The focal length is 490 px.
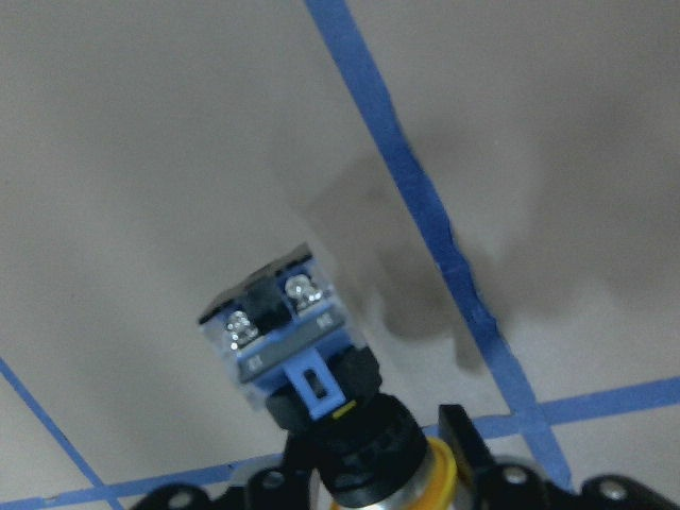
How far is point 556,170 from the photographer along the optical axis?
5.13 inches

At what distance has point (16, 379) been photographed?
25.0cm

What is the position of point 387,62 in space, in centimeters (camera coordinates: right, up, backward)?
(1.1, 5.1, -13.1)

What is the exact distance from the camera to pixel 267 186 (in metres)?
0.157

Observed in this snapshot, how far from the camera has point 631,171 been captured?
125 millimetres

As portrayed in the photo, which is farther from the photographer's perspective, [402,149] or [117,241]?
[117,241]

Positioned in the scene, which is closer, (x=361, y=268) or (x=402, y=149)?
(x=402, y=149)

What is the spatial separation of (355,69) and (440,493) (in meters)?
0.113

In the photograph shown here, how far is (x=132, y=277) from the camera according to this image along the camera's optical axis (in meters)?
0.191

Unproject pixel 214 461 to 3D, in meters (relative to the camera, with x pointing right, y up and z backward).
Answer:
(-0.062, -0.099, -0.231)

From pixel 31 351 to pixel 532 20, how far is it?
0.815 feet

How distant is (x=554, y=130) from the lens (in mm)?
126

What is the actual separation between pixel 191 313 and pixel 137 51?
0.312 feet

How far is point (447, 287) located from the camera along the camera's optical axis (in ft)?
0.505

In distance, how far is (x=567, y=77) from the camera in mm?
120

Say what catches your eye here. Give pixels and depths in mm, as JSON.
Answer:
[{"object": "button", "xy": [303, 344], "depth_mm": 115}]

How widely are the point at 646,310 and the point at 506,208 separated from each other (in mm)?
49

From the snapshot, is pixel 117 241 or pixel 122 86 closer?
pixel 122 86
